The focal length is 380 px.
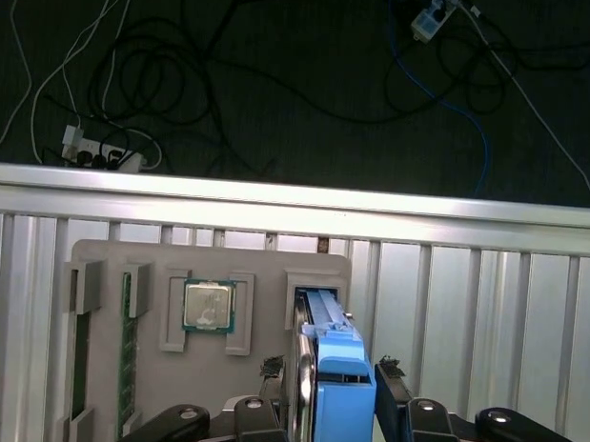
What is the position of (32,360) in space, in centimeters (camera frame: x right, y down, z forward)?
(-19.9, 10.6, 28.2)

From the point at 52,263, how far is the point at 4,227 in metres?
0.046

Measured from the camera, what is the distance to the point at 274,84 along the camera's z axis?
3.641 ft

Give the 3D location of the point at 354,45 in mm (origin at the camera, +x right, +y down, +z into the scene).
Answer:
(174, -517, 1113)

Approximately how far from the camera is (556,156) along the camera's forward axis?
112.9cm

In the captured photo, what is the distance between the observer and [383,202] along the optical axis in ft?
0.950

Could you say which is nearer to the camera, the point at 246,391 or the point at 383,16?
the point at 246,391

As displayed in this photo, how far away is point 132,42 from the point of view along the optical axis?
110.9 cm

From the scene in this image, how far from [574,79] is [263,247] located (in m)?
1.289

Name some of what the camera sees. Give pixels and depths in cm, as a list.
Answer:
- grey fixture tray (98, 256): 27.6 cm
- disk (341, 400): 12.9 cm
- processor chip (208, 305): 26.7 cm
- memory stick (128, 348): 26.0 cm

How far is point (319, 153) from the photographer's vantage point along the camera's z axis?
1.113m

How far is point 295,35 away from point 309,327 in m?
1.117

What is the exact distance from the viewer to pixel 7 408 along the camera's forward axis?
0.282 meters

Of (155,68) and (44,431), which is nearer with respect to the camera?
(44,431)

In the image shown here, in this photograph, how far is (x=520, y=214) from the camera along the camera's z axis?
0.290m

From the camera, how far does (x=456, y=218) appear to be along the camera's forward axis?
0.955ft

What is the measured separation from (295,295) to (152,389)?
0.137 meters

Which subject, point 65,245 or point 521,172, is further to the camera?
point 521,172
